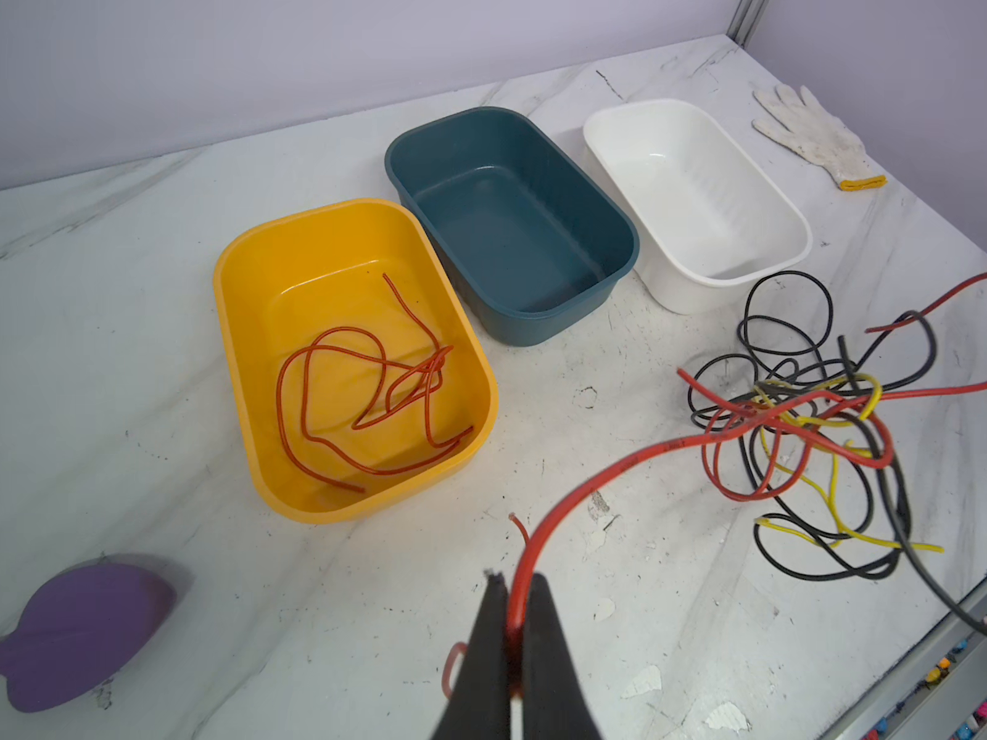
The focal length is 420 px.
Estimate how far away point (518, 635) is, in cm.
7.9
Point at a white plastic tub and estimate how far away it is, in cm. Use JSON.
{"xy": [721, 227], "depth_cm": 48.2}
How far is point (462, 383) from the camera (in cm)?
35.7
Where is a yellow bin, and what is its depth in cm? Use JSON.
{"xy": [297, 275], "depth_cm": 38.4}
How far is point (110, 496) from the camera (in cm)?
30.2
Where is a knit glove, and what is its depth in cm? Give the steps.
Position in the image: (811, 132)
Opposite edges: (755, 90), (886, 181)
Apparent size = √((886 - 755)² + (181 - 90)²) = 160 px
Physical size ≈ 22.0 cm
Depth = focal length × physical size / apparent size = 420 × 22.0 / 160 = 57.8 cm
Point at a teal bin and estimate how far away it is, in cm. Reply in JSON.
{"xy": [532, 237], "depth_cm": 44.8}
